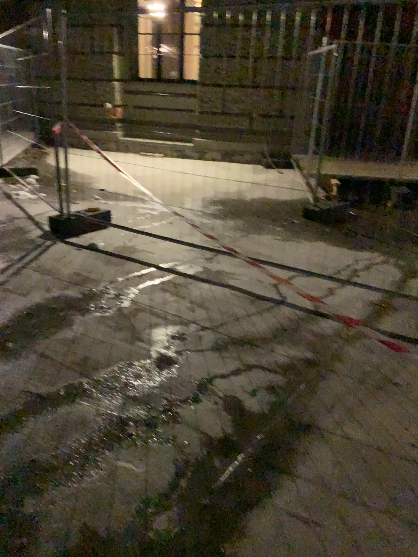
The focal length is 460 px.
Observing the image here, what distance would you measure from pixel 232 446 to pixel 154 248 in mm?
2547

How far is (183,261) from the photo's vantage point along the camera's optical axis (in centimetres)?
398

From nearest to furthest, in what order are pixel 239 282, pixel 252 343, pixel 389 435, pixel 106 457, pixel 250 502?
pixel 250 502 < pixel 106 457 < pixel 389 435 < pixel 252 343 < pixel 239 282

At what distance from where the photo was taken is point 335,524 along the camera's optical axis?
5.26 ft

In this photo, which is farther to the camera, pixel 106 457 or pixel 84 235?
pixel 84 235

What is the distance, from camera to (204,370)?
2.48 m

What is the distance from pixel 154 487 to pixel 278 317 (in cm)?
163

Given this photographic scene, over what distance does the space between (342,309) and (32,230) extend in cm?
308

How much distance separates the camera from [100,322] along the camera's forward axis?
2920 mm

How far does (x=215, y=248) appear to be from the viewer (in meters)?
4.30

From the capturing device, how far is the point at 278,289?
11.7 feet

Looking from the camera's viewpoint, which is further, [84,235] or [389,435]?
[84,235]

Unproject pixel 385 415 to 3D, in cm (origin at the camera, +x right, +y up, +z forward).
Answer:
(84, -68, 219)

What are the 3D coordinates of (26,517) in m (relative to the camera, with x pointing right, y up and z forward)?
(-0.62, -0.84, 1.58)

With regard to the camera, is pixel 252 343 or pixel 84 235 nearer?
pixel 252 343

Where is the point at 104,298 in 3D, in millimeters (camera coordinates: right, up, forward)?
(-727, -180, 3250)

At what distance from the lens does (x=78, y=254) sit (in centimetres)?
404

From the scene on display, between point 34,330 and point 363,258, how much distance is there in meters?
3.04

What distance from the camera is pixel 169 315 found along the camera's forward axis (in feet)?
10.0

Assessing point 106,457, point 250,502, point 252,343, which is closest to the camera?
point 250,502

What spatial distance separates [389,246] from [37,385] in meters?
3.87

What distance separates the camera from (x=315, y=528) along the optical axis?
1.58 metres

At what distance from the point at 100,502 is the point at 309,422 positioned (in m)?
0.98
